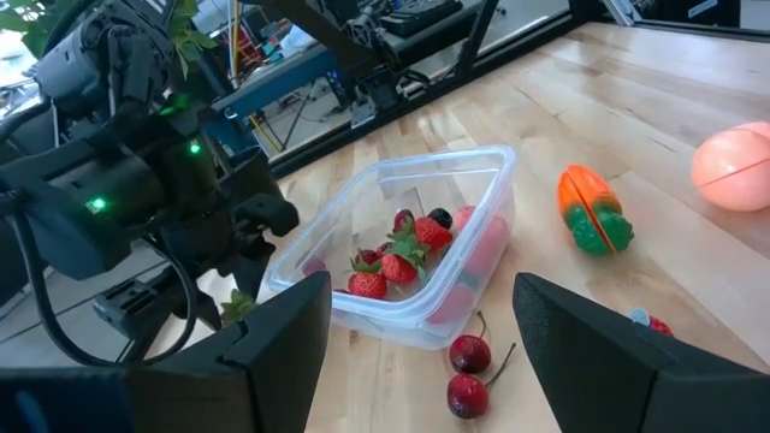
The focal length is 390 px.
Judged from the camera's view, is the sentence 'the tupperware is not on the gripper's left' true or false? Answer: True
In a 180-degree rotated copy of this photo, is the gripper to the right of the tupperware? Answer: Yes
